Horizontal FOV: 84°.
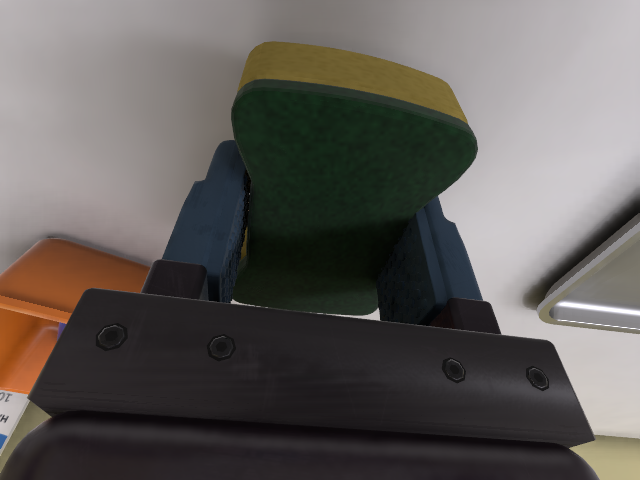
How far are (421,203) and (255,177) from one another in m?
0.05

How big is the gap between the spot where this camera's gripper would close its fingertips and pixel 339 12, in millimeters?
73

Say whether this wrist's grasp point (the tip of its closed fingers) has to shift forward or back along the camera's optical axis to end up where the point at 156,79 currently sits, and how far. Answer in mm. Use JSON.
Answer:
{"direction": "forward", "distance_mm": 26}

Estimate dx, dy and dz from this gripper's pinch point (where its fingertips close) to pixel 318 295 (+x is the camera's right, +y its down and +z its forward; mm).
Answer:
(-1, 38, 13)

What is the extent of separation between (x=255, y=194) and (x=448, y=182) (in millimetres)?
54

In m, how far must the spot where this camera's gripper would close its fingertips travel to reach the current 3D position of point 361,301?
0.05

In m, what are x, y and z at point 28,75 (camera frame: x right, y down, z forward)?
(-0.129, -0.073, 0.156)

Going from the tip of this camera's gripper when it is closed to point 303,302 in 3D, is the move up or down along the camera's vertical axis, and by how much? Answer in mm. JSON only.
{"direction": "down", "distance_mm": 41}

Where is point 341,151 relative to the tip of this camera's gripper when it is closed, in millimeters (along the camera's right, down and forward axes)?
(6, -8, -40)

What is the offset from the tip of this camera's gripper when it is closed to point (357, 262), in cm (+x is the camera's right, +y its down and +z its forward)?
(1.3, 2.3, -0.5)

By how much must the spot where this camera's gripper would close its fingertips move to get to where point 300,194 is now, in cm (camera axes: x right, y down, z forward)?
(-0.6, 0.2, -2.9)

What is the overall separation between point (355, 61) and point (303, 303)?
0.09 m

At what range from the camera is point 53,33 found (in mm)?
143

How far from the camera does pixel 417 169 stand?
0.311 feet

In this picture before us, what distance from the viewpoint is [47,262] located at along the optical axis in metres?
0.22

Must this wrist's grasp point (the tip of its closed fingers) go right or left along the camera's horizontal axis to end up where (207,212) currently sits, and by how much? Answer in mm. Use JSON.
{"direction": "left", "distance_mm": 28}

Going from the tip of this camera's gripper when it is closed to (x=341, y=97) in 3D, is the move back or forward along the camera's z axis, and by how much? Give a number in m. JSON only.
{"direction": "back", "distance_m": 0.049}

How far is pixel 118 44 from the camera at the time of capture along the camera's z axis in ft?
0.48

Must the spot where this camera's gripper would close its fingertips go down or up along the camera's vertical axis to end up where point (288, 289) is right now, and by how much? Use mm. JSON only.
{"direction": "down", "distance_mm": 35}

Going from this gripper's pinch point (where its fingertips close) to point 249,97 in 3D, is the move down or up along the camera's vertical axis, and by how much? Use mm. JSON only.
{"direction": "up", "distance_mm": 17}
